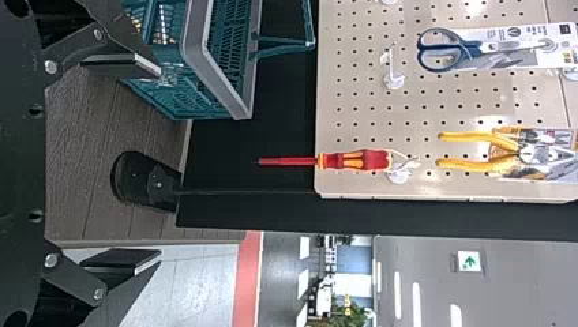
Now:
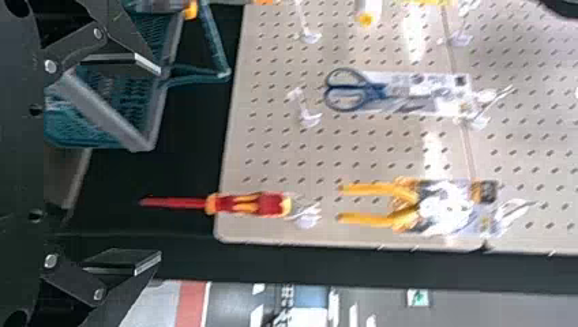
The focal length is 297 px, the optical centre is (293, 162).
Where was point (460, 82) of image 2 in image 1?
[563, 31]
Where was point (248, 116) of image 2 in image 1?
[334, 82]
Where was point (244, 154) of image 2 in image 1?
[334, 118]
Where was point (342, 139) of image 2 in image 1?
[428, 99]
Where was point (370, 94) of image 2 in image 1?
[465, 52]
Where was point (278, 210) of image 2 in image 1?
[384, 164]
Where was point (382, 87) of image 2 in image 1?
[477, 44]
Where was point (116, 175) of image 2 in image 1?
[217, 142]
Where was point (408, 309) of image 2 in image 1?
[458, 275]
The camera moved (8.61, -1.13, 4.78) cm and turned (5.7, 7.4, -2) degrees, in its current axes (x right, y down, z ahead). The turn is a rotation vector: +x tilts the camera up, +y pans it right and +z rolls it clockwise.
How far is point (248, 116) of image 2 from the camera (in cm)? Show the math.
In image 1: (334, 82)
Lens distortion: small
Without the rotation = (334, 82) rotated by (-5.7, -7.4, 2) degrees = (297, 114)
Disparity in x = 297 - 248 = 49 px
Pixels from centre = 297 - 293 = 4 px
Depth = (focal length * move right - pixels from centre * move ahead) / disparity = (297 * 8.61 - 4 * 4.78) / 49 = (2557.17 - 19.12) / 49 = 2538.05 / 49 = 51.8 cm
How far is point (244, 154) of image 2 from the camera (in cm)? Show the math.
In image 1: (334, 118)
Lens distortion: small
Without the rotation = (334, 118) rotated by (-5.7, -7.4, 2) degrees = (296, 149)
Disparity in x = 296 - 244 = 52 px
Pixels from centre = 296 - 293 = 3 px
Depth = (focal length * move right - pixels from centre * move ahead) / disparity = (297 * 8.61 - 3 * 4.78) / 52 = (2557.17 - 14.34) / 52 = 2542.83 / 52 = 48.9 cm
